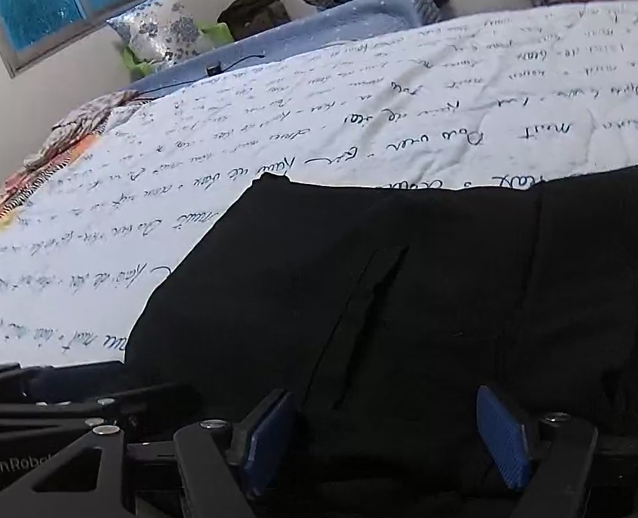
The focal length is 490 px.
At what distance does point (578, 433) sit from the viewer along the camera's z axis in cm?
8.0

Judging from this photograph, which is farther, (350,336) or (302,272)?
(302,272)

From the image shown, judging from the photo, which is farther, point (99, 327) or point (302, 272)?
point (99, 327)

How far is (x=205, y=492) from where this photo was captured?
72 mm

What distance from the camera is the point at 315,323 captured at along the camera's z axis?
18.6cm

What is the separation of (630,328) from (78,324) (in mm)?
342

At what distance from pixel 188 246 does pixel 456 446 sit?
277 mm

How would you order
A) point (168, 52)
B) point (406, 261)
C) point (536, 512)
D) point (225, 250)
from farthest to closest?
point (168, 52)
point (225, 250)
point (406, 261)
point (536, 512)

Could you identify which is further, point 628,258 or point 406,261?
point 406,261

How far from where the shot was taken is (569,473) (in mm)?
67

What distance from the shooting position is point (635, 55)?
35.5 cm

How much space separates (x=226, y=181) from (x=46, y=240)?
28.0 centimetres

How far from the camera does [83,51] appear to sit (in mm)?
2335

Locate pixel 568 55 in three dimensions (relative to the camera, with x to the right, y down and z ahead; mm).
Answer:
(235, -205, 408)

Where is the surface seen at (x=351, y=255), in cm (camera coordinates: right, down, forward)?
(1.4, -0.1, 20.9)

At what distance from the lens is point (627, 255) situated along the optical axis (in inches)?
5.24

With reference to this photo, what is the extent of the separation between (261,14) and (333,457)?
10.245 feet

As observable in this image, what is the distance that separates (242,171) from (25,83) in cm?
240.7

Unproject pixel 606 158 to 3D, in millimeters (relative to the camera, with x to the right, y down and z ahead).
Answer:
(167, -62, 250)

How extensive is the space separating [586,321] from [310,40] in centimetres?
131.9

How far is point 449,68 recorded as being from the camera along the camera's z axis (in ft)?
1.576

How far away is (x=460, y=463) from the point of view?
11.2cm

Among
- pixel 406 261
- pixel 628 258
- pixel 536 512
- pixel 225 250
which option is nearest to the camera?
pixel 536 512
